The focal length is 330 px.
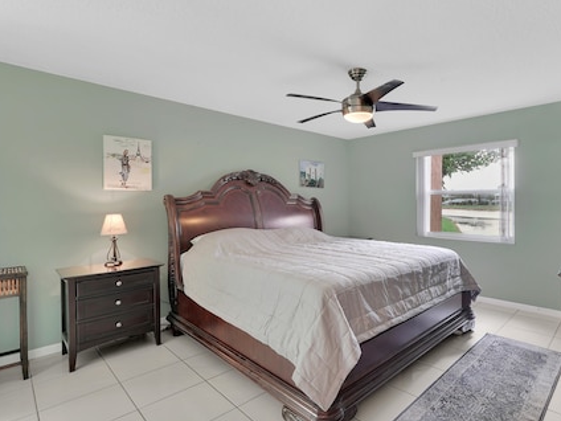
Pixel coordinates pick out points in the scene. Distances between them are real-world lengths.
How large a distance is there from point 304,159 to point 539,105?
313 cm

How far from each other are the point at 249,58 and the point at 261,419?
253 cm

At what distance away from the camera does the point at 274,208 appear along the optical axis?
4458mm

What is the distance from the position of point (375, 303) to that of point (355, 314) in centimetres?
23

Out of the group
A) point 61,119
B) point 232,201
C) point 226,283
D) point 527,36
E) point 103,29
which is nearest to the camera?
point 527,36

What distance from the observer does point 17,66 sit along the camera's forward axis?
311 centimetres

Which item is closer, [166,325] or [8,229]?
[8,229]

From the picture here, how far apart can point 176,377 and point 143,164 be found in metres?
2.08

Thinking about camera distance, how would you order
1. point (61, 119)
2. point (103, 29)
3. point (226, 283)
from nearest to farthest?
point (103, 29)
point (226, 283)
point (61, 119)

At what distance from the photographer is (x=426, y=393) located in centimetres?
223

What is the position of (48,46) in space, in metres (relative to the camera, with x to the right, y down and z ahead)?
(-1.64, -1.20, 2.67)

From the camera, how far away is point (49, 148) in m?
3.25

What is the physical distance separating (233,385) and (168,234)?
184 cm

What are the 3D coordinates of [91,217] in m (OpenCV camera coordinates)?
(-1.72, 0.06, 3.47)

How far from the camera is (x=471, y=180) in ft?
13.2

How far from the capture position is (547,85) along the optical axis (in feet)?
8.95

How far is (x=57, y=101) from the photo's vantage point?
3266mm

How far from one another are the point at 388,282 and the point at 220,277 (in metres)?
1.38

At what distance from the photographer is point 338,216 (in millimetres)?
5564

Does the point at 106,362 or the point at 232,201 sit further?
the point at 232,201

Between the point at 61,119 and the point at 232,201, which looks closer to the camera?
the point at 61,119

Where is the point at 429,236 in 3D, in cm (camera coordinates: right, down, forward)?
(216, 37, 446)

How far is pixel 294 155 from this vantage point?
492 cm
